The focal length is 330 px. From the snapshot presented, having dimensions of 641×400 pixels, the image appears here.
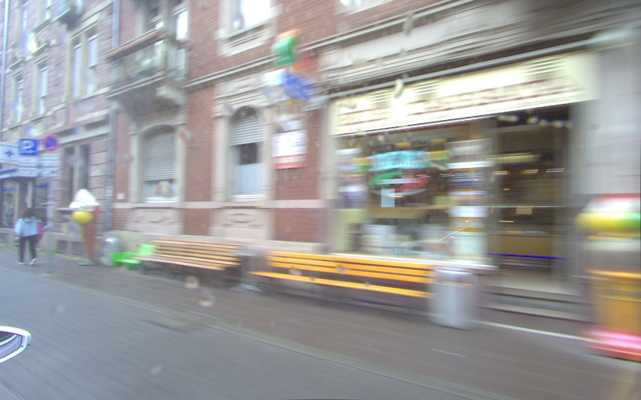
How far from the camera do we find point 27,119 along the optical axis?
13775 millimetres

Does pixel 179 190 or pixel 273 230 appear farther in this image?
pixel 179 190

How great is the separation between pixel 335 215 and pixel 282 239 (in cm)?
128

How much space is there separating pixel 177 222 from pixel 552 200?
27.8ft

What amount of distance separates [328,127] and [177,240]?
4545 millimetres

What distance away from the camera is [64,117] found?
11594 millimetres

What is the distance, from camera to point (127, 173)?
946 centimetres

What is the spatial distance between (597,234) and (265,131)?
5.54 metres

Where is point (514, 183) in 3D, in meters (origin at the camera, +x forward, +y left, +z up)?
(7.23, -4.28, 0.48)

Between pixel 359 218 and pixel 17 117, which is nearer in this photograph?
pixel 359 218

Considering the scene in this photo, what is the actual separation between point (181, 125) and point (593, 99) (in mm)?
8022

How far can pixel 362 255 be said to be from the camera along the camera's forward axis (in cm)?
594

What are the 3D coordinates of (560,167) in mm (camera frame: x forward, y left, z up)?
(8407, -6129, 945)

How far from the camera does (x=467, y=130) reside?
4.97 metres

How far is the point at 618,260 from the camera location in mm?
3614

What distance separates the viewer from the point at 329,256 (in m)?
5.61

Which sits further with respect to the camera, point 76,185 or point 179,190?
point 76,185

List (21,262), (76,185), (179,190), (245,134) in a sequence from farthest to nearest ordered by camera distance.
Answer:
(76,185) → (21,262) → (179,190) → (245,134)

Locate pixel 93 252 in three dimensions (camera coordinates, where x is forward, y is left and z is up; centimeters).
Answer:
(926, 642, -125)

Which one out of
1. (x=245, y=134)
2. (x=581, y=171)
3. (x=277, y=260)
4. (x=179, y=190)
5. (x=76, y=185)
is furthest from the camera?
(x=76, y=185)

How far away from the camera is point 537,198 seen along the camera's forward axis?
6914 millimetres

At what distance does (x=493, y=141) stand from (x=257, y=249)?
15.0 ft

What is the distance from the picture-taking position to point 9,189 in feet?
48.2
